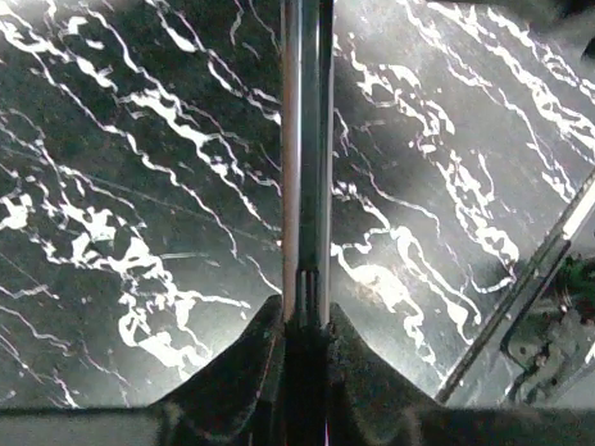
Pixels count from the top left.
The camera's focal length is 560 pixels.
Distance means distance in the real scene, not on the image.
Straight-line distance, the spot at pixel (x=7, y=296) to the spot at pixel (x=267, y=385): 33.8 centimeters.
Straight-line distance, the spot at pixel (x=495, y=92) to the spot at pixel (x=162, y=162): 31.4 centimeters.
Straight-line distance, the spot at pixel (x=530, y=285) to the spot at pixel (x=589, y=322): 6.3 centimeters.
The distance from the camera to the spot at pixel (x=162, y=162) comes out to 41.6 centimeters.
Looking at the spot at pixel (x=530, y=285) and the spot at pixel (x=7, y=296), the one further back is the spot at pixel (x=530, y=285).
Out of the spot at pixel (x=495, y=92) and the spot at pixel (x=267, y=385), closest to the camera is the spot at pixel (x=267, y=385).
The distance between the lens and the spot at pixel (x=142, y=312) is 38.7 centimeters.
